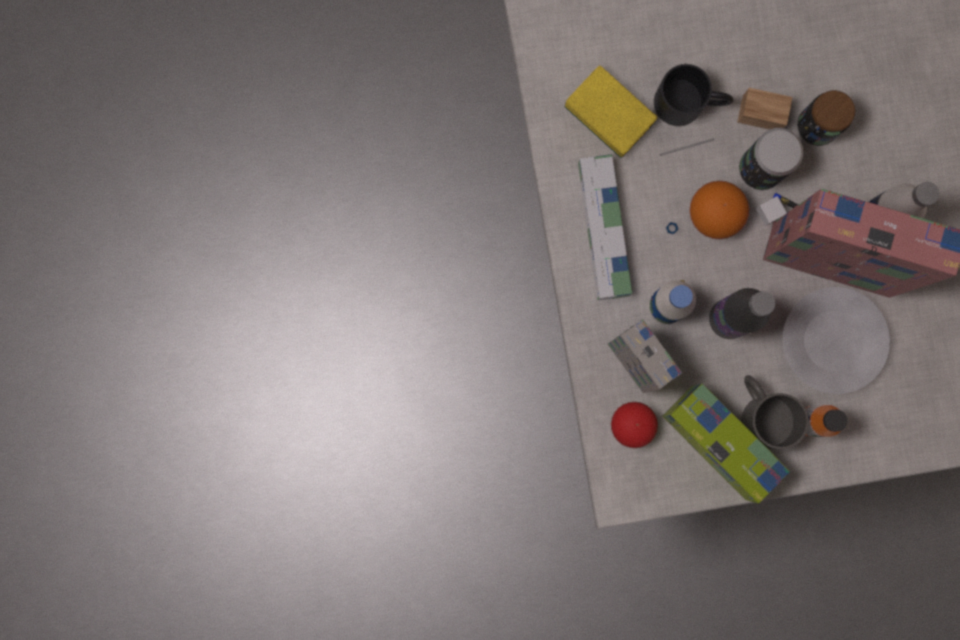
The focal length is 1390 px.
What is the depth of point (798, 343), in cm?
198.3
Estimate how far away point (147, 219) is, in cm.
274.9
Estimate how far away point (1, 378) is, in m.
2.72
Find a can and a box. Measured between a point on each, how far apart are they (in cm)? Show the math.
Can: pixel (771, 159), depth: about 189.0 cm
Box: pixel (863, 245), depth: about 172.3 cm
Gap across the image: about 14.9 cm
Depth gap = 189.0 - 172.3 = 16.7 cm
Total distance = sqrt(gap across the image^2 + depth gap^2) = sqrt(14.9^2 + 16.7^2) = 22.4 cm
